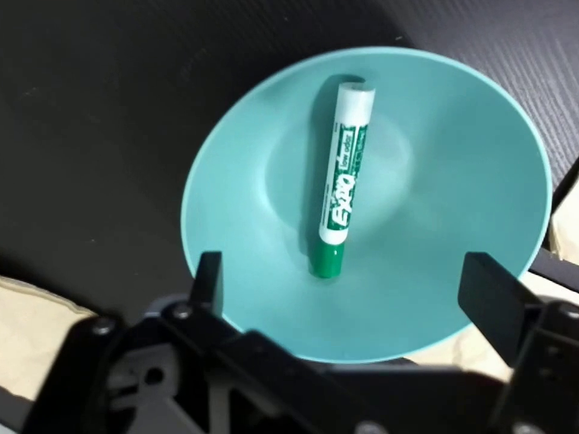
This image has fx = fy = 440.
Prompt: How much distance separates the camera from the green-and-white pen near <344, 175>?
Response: Close to 9.6 inches.

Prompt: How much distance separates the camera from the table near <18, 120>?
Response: Close to 9.4 inches.

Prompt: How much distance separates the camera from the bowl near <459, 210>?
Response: Close to 10.7 inches.

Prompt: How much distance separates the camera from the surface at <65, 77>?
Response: Close to 9.0 inches.

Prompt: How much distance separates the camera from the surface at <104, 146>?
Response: Close to 9.9 inches.

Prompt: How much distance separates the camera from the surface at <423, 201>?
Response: Close to 11.1 inches.

